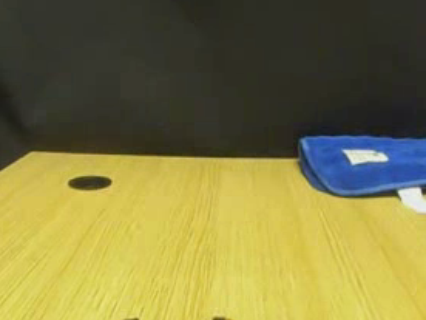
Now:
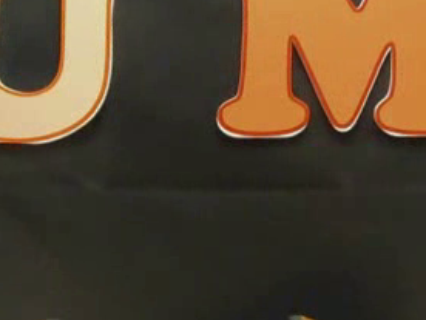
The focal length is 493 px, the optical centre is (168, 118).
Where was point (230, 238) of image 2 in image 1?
[375, 12]
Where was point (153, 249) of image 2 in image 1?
[301, 21]
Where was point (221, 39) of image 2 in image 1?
out of view
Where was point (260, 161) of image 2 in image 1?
out of view
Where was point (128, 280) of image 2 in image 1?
[275, 54]
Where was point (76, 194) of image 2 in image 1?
out of view
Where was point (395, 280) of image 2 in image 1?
out of view
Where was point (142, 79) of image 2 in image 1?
out of view
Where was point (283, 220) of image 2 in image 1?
out of view
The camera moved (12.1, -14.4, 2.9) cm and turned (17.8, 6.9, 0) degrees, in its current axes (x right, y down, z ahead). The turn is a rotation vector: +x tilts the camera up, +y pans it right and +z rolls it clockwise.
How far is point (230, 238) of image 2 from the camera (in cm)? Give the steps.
In image 1: (375, 12)
Lens distortion: too large to triangulate
Depth: about 63.7 cm
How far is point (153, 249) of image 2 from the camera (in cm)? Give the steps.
In image 1: (301, 21)
Lens distortion: too large to triangulate
Depth: about 64.7 cm
